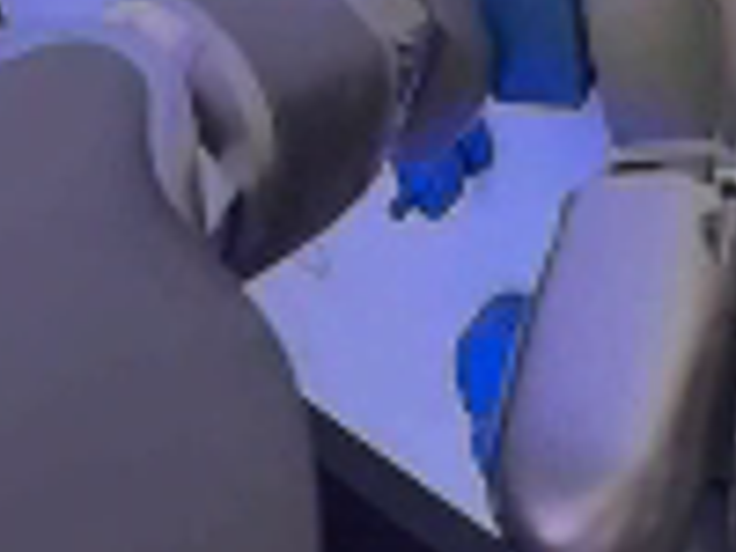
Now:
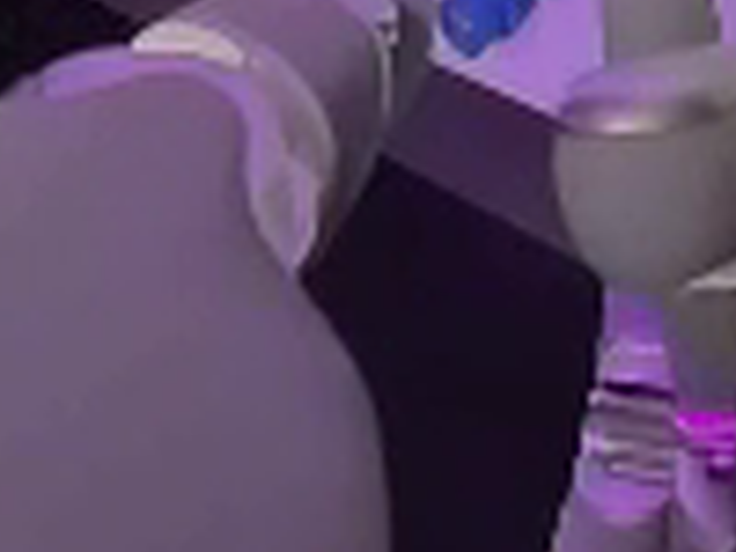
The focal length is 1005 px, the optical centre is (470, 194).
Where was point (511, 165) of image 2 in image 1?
out of view
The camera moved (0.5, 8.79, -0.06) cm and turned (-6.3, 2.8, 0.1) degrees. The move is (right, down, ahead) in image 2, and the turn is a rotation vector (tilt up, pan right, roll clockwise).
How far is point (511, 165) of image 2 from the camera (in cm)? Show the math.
Match in image 1: out of view, so can't triangulate
Depth ≈ 33.3 cm
